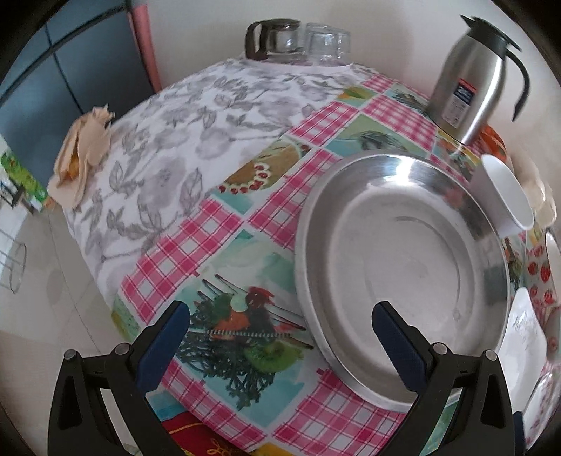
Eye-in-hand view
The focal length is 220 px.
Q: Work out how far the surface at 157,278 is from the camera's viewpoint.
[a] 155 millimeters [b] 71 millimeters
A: a
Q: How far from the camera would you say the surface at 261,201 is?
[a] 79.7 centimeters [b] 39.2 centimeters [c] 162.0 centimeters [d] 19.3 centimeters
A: d
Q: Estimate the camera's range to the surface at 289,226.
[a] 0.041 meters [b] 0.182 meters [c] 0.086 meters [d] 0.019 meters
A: b
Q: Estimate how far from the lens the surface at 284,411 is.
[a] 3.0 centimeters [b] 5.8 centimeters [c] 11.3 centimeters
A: c
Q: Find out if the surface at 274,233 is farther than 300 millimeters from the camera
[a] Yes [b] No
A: b
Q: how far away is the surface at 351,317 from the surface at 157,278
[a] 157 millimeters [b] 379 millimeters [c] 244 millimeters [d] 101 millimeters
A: a
